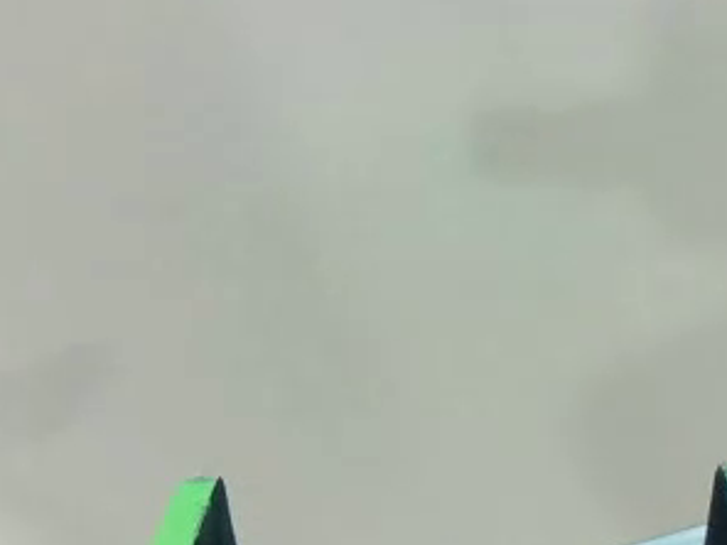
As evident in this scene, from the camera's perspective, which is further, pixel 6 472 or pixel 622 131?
pixel 6 472

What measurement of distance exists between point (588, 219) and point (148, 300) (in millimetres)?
207

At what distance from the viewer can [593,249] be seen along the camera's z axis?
1.231 ft

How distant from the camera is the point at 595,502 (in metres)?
0.412

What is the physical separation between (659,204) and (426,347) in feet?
0.399

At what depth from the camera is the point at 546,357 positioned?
39.4 centimetres

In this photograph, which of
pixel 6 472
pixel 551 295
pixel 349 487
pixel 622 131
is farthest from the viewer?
pixel 6 472

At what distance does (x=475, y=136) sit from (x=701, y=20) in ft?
0.351

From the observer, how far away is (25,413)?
452mm

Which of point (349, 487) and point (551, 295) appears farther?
point (349, 487)

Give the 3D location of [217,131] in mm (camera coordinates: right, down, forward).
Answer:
(-65, -62, 387)

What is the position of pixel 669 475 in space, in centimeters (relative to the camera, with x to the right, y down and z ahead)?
(14.4, 9.8, 40.2)

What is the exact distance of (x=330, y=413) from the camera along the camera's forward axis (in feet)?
1.377

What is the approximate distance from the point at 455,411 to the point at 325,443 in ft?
0.216

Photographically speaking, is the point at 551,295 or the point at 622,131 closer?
the point at 622,131

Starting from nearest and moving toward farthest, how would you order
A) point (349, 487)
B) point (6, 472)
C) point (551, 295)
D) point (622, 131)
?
point (622, 131) < point (551, 295) < point (349, 487) < point (6, 472)

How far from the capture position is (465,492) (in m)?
0.421

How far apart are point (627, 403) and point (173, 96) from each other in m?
0.248

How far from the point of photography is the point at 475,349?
398mm

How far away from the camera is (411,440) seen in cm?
41.8

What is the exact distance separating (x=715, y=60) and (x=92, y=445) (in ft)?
1.169

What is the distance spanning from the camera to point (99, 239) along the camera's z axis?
0.413m

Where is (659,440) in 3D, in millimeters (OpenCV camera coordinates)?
(137, 80, 397)
